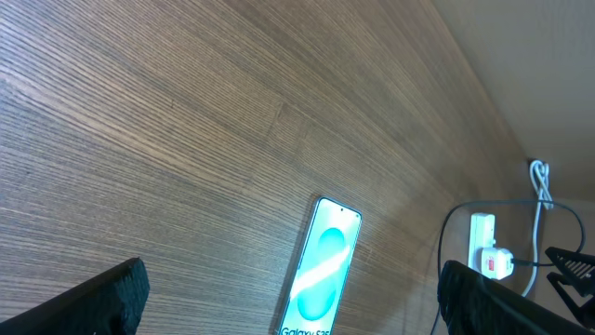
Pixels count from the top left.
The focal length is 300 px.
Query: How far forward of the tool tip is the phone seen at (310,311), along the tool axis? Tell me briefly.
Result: 13.5 cm along the approach axis.
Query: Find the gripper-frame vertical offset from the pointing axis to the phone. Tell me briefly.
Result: It's 18.7 cm down.
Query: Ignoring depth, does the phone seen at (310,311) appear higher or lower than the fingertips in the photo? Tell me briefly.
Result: In the photo, the phone seen at (310,311) appears lower than the fingertips.
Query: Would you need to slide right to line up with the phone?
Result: yep
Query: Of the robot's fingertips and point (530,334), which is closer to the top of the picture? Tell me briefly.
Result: The robot's fingertips are closer to the top edge than point (530,334).
